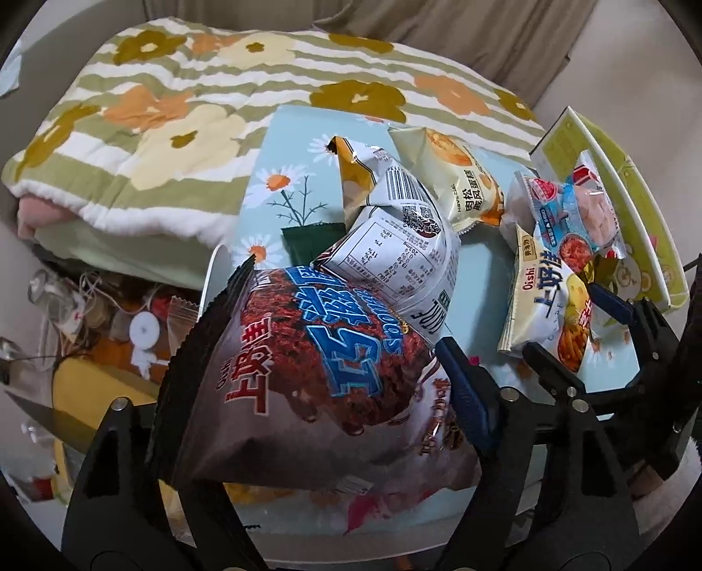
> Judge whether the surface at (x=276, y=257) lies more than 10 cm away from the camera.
Yes
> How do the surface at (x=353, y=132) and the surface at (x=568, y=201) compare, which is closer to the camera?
The surface at (x=568, y=201) sits closer.
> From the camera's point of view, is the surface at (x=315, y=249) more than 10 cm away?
Yes
